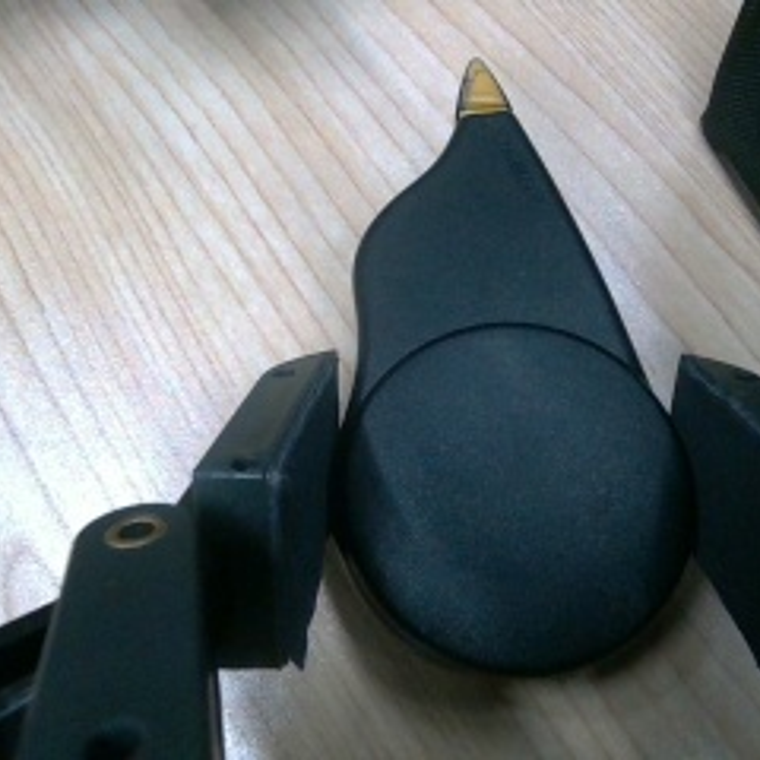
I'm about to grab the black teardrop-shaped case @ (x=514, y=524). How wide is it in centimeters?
4.0
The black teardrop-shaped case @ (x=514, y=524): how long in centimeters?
6.4
